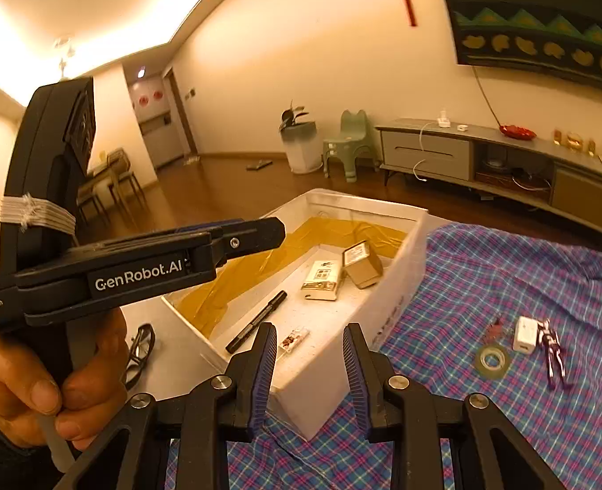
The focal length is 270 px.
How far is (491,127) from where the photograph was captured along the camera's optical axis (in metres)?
1.27

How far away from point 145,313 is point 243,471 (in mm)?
389

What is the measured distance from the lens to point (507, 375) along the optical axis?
0.23m

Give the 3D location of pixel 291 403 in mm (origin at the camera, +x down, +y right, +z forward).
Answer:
(123, -8, 187)

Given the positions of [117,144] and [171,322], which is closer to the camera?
[171,322]

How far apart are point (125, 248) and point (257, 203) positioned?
6.877 feet

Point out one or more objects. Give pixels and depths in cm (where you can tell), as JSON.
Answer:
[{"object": "plaid cloth", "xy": [530, 425]}, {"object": "white box container", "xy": [402, 270], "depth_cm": 28.8}, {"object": "white charger", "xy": [526, 334], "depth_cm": 24.0}, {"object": "tape roll", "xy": [493, 361], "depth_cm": 24.9}, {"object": "black marker", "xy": [258, 321]}]

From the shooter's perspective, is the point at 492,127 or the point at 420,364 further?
the point at 492,127

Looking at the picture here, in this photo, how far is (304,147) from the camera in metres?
2.30

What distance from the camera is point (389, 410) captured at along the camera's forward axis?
2.61 inches

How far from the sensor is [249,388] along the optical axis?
0.07 metres

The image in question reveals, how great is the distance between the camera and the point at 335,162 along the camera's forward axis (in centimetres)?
234.0

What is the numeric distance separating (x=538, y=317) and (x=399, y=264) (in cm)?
24.7

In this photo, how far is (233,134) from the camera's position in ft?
11.95

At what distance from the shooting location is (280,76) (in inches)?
93.65

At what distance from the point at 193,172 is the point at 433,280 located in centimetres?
406.0

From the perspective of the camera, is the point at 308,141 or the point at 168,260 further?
the point at 308,141

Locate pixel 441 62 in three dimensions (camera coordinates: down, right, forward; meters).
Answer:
(-1.165, 0.865, 1.265)
